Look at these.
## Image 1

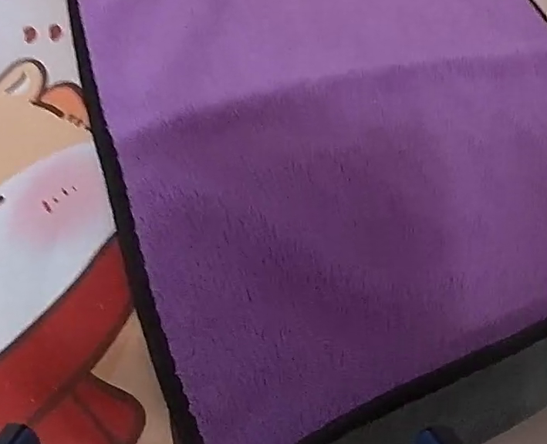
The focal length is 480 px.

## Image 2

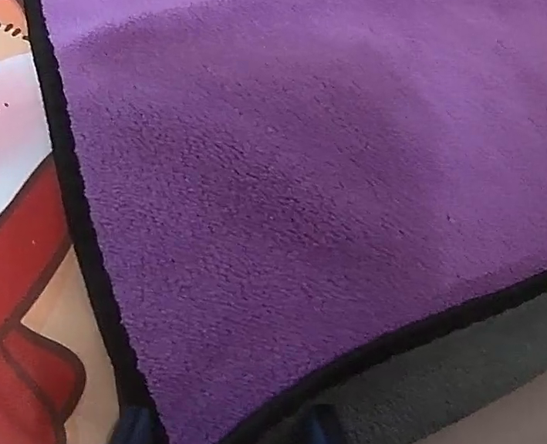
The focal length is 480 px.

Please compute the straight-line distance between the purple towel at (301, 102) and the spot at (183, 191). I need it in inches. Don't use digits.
Two inches
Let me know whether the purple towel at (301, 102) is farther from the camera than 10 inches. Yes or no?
No
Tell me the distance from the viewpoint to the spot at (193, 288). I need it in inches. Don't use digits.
Five inches
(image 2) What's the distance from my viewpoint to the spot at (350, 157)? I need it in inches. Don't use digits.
Six inches
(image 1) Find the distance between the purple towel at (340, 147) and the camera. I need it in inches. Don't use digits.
Eight inches
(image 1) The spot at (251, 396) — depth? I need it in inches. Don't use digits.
Six inches
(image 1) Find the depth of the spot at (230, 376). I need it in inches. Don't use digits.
Six inches
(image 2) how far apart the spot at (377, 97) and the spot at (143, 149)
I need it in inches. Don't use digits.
Three inches
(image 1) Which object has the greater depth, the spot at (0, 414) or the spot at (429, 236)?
The spot at (429, 236)
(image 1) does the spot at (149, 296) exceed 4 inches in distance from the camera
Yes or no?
Yes
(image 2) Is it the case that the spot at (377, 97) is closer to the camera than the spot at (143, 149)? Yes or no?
No
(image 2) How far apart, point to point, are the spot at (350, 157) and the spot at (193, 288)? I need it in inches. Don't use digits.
Three inches
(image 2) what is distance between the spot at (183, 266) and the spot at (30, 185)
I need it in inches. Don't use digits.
Two inches
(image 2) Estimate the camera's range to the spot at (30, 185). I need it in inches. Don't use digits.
Five inches
